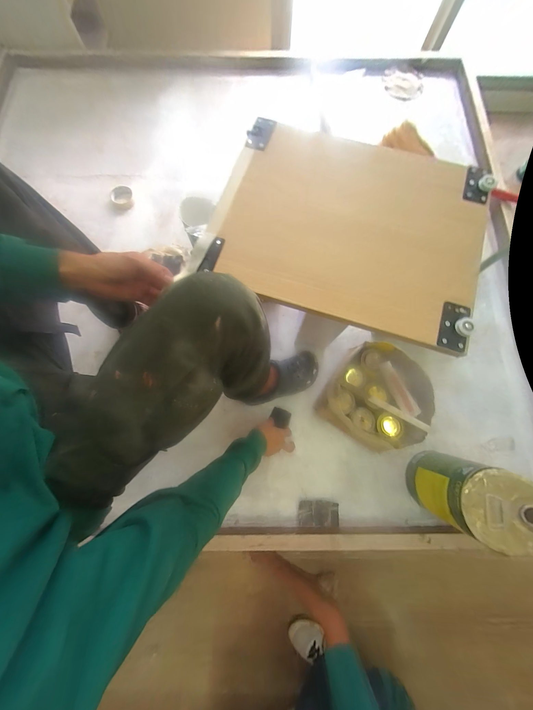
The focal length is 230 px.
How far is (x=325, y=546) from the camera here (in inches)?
23.08

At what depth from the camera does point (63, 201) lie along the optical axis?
82.0cm

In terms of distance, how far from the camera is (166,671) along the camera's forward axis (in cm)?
83.9

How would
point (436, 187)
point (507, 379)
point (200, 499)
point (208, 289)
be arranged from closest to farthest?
point (208, 289)
point (200, 499)
point (436, 187)
point (507, 379)

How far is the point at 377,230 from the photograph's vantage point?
17.50 inches

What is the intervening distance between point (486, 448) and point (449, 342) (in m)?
0.58

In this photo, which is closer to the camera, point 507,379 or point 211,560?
point 507,379

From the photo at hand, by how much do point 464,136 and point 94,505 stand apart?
1.80 metres

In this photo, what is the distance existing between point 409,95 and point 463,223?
1.16 m

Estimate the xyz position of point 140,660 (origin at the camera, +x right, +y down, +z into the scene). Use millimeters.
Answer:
(-467, 1132, 848)

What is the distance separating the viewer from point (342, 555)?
94.1 centimetres

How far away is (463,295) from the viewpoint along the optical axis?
15.91 inches

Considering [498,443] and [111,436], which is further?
[498,443]

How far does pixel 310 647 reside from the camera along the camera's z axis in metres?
0.82

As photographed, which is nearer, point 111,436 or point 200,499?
point 111,436

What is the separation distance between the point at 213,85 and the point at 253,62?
0.22 meters

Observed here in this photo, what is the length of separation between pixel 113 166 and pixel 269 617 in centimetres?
180.7

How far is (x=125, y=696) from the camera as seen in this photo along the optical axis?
816mm

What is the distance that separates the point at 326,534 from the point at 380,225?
0.74m

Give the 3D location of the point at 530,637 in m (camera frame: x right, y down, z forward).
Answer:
(1.049, 1.124, 0.911)

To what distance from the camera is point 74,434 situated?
10.64 inches

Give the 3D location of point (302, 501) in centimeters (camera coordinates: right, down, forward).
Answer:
(10.2, 41.4, 64.7)

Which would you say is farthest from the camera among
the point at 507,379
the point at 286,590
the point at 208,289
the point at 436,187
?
the point at 286,590
